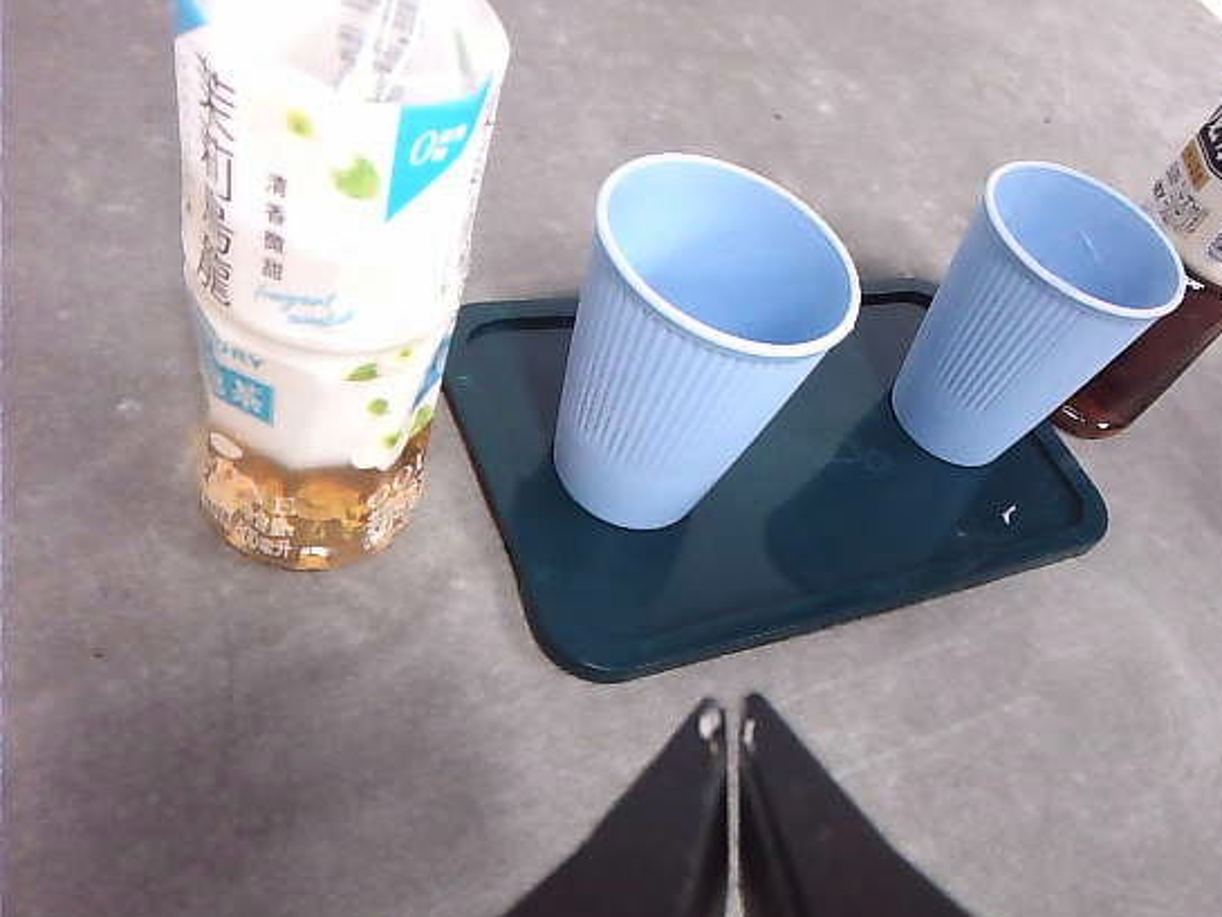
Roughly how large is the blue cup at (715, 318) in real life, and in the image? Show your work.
Real span ≈ 12.0 cm
Opposite edges: (678, 518), (743, 170)
Apparent span = √((743 − 678)² + (518 − 170)²) = 354 px
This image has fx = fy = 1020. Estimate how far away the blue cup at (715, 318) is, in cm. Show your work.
Depth = focal length × real span / apparent span = 1020 × 12.0 / 354 = 34.6 cm
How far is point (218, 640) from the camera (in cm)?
29.3
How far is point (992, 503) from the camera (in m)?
0.443
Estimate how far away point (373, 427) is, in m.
0.271
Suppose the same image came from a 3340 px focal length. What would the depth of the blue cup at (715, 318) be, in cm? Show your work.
Depth = focal length × real span / apparent span = 3340 × 12.0 / 354 = 113.2 cm
